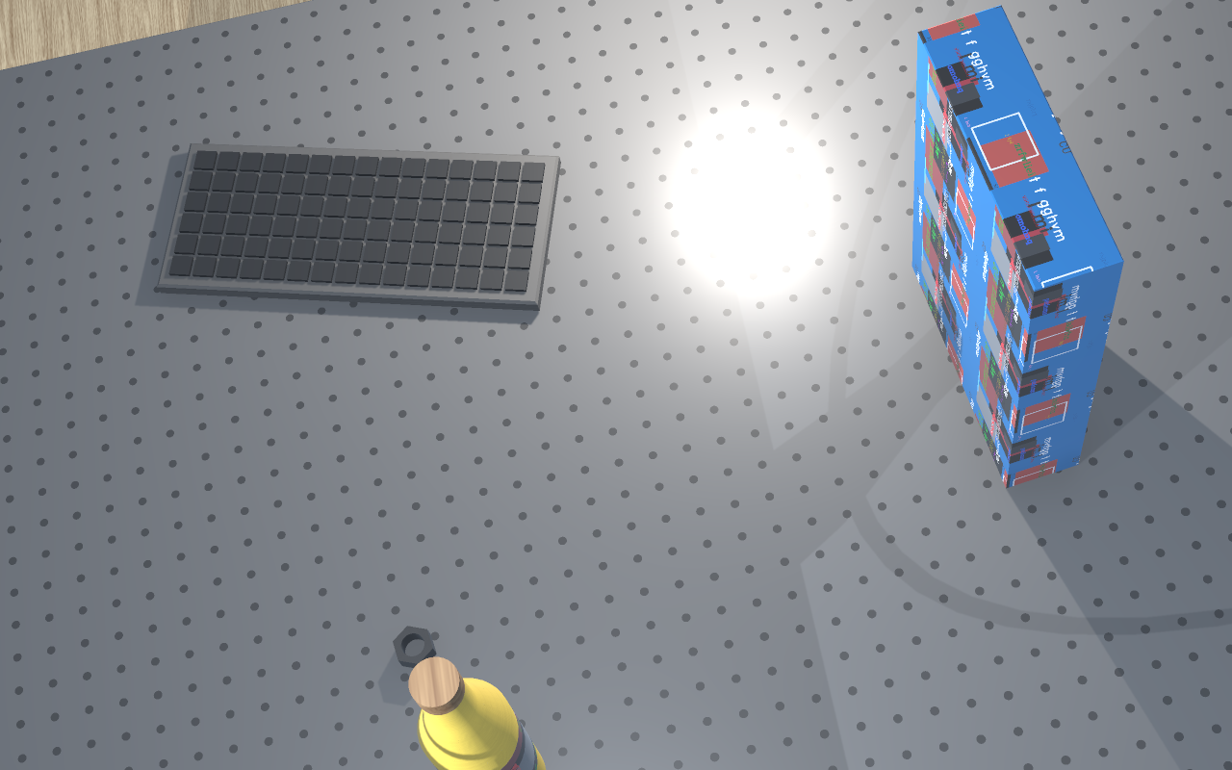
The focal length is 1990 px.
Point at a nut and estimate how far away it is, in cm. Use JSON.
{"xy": [407, 638], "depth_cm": 140.2}
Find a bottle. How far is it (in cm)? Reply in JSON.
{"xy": [468, 722], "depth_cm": 118.9}
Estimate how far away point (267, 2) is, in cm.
274.8
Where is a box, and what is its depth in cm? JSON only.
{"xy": [1009, 245], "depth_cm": 115.7}
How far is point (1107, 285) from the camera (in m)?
1.154
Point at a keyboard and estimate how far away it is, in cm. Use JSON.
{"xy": [362, 226], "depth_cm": 153.9}
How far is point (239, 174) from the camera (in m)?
1.573
